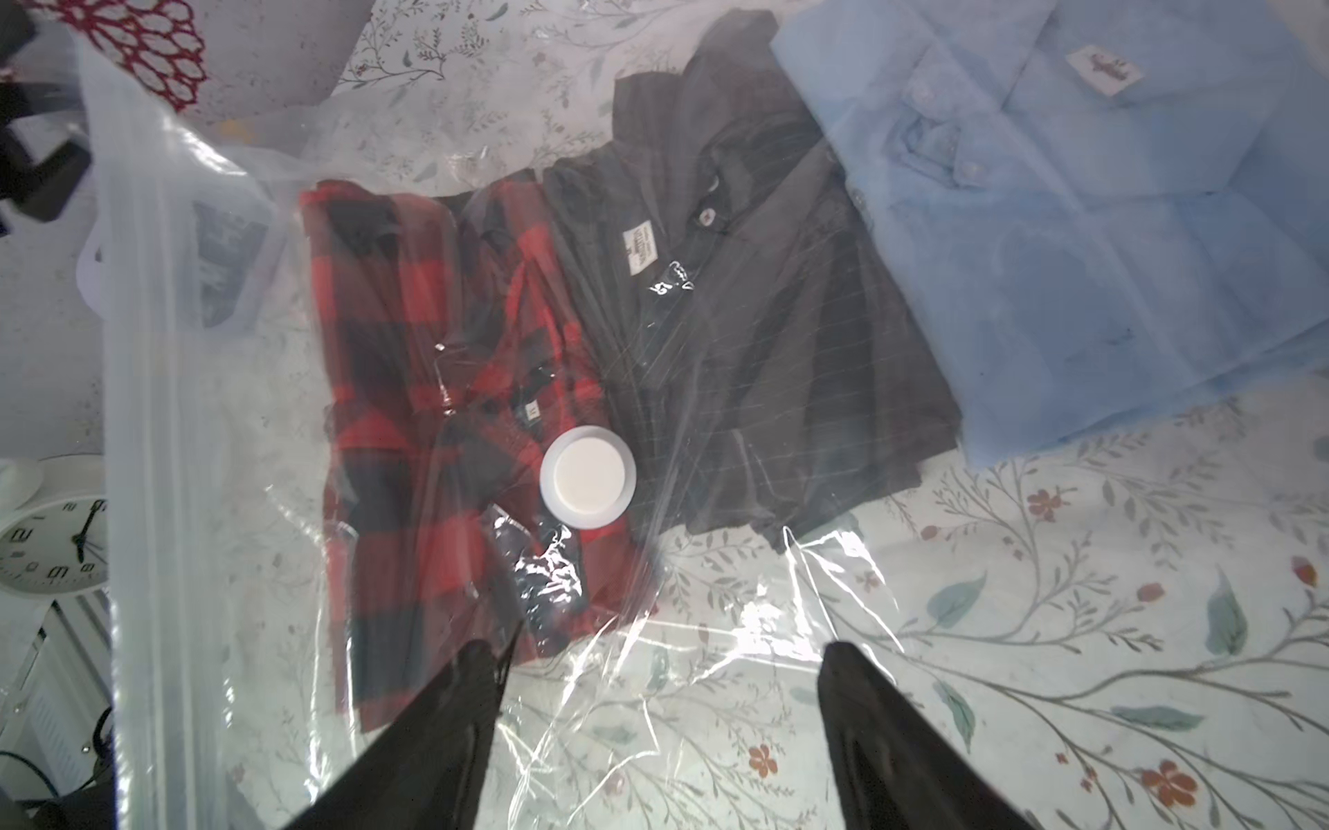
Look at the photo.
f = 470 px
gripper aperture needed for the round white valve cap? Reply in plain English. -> The estimated width of the round white valve cap is 53 mm.
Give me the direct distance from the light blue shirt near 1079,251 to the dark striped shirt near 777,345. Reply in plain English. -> The segment joining the light blue shirt near 1079,251 and the dark striped shirt near 777,345 has a length of 155 mm.
